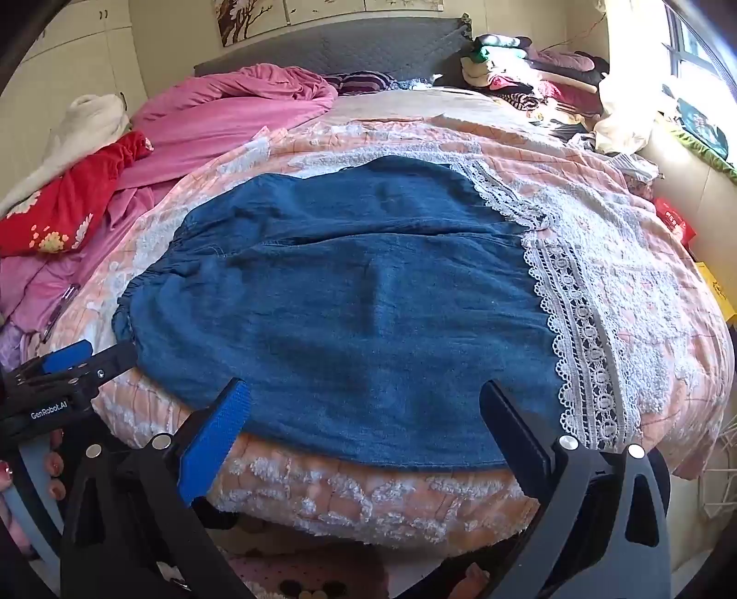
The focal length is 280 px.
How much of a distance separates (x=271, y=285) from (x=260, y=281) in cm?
1.4

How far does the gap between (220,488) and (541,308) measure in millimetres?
301

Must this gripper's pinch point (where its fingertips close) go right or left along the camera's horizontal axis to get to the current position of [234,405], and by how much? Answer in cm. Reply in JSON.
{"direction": "left", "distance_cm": 5.1}

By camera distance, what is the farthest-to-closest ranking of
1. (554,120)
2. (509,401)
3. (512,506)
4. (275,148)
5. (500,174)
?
1. (554,120)
2. (275,148)
3. (500,174)
4. (512,506)
5. (509,401)

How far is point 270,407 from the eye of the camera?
17.6cm

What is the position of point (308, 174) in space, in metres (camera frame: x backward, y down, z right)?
(-0.436, -0.218, -0.096)

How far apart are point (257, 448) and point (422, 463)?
0.11 meters

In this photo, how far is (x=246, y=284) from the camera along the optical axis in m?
0.25

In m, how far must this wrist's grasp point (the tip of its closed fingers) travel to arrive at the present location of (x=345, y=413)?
0.05

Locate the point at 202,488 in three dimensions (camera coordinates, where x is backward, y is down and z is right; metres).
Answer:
(-0.063, 0.058, -0.051)

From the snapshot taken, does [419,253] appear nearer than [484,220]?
Yes

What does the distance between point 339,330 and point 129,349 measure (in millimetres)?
156

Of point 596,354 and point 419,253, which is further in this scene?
point 419,253

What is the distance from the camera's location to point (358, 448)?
0.15 metres

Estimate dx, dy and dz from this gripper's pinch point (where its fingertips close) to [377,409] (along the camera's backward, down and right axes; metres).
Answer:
(-0.039, 0.030, 0.007)

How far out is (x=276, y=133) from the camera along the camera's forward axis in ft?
2.32

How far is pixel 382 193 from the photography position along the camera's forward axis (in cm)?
34.6

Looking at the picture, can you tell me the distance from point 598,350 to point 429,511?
0.17 meters

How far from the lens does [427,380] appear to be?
6.90 inches

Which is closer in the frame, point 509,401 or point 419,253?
point 509,401

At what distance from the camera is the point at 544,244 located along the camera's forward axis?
0.23 metres

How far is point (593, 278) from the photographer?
19.6 cm

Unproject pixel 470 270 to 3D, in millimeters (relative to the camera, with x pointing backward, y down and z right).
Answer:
(-230, -28, 90)

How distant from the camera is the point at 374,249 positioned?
241 mm

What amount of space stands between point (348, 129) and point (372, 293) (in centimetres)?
64.9

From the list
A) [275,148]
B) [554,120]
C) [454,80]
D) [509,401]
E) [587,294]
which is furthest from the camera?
[454,80]

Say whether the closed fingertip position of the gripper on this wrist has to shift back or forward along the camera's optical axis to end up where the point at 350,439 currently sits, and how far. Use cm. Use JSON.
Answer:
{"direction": "forward", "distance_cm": 3.0}
